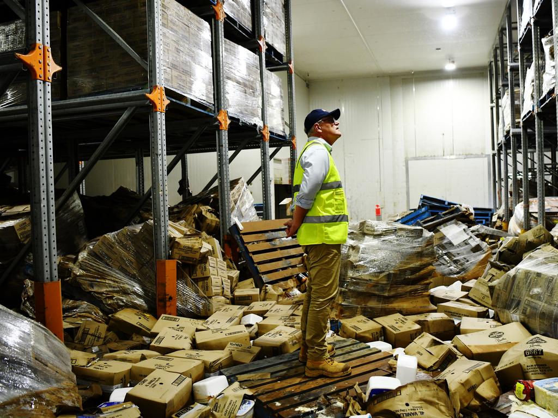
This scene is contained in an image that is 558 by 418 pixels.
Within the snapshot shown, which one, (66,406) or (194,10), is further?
(194,10)

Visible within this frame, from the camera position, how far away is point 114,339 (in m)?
3.98

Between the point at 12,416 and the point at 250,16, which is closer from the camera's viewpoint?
the point at 12,416

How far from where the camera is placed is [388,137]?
16438 mm

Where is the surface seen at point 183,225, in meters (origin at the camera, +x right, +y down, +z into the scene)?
(-1.18, 0.20, 5.52)

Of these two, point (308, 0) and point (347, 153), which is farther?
point (347, 153)

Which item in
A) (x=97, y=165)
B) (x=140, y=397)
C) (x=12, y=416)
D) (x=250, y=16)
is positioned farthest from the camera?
(x=97, y=165)

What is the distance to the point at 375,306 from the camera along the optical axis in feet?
14.8

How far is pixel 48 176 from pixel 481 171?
15.1 metres

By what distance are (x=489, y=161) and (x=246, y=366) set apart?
14.5 m

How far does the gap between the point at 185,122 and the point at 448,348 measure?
4279mm

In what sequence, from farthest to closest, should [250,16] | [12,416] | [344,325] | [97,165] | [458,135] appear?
[458,135] > [97,165] > [250,16] > [344,325] > [12,416]

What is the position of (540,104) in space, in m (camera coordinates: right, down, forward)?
(3.53, -1.41, 6.05)

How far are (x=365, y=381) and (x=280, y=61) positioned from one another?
669cm

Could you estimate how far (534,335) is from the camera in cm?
326

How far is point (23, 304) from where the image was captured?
13.1 ft

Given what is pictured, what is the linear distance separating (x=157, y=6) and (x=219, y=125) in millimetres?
1729

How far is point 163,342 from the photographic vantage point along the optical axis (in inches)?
143

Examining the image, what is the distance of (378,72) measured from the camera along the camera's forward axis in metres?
16.2

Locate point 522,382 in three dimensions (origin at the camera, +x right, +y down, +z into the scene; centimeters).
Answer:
(144, 103, 266)

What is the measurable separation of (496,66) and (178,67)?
11140 millimetres

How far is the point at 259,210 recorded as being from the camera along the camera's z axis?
34.3 ft

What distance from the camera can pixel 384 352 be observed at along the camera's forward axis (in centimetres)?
357
